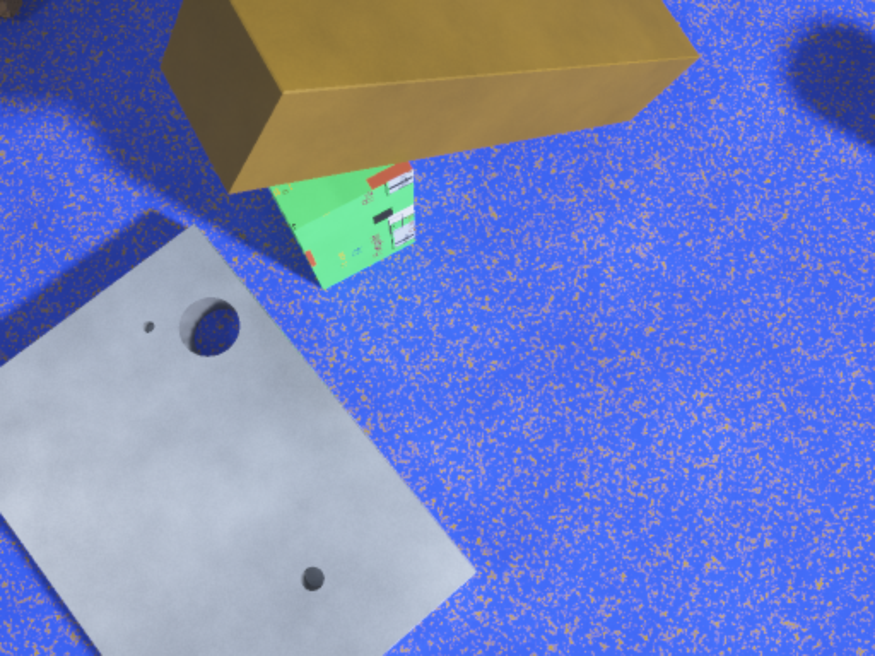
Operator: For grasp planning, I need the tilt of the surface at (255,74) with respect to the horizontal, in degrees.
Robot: 55
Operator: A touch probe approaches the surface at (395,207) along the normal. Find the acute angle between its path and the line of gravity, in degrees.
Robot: 90
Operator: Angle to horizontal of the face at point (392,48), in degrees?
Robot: 35
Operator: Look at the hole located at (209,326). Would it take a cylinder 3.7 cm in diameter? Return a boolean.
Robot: False
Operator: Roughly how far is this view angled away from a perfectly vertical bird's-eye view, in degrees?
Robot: 11
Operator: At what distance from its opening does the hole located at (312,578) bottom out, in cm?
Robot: 1.3
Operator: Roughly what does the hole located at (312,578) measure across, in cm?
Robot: 0.9
